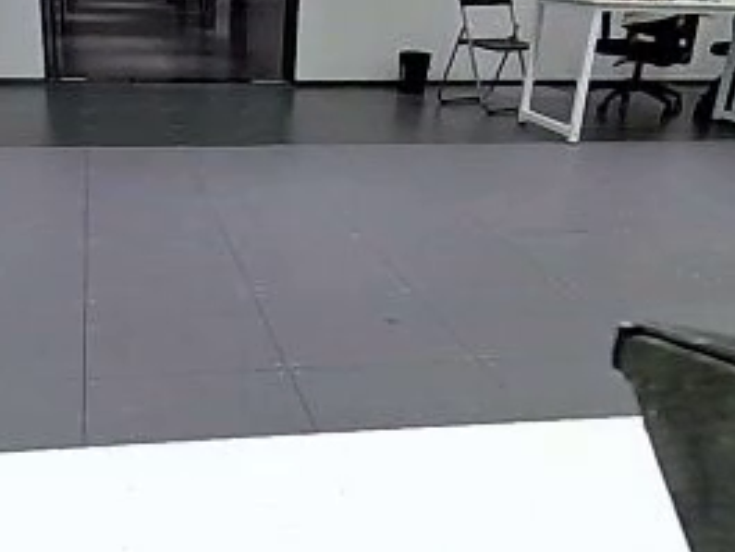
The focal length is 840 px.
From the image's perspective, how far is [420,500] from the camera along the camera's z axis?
364 mm

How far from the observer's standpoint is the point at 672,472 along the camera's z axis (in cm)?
9.1

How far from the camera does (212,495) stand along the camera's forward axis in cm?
35.2

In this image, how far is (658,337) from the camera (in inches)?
3.67

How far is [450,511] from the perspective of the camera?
360mm
